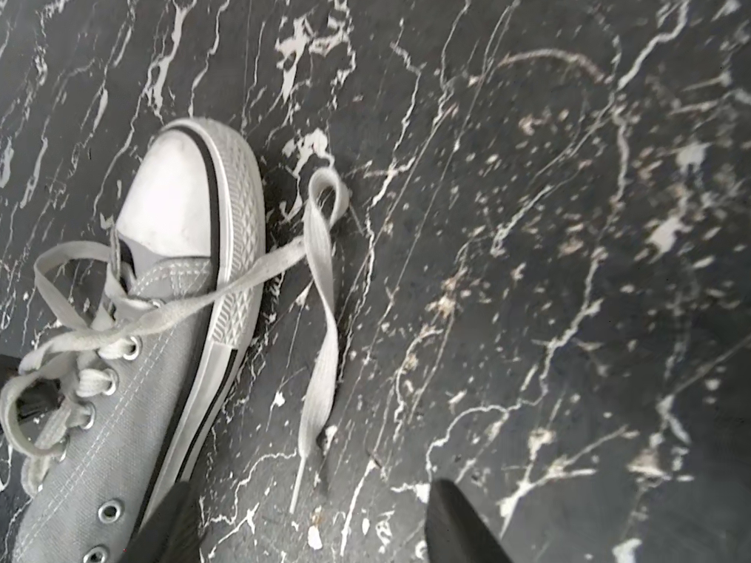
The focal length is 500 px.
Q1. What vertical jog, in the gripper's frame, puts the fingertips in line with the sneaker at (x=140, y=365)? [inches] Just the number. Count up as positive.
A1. -2.0

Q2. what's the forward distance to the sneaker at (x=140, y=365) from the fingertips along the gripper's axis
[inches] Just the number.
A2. 3.6

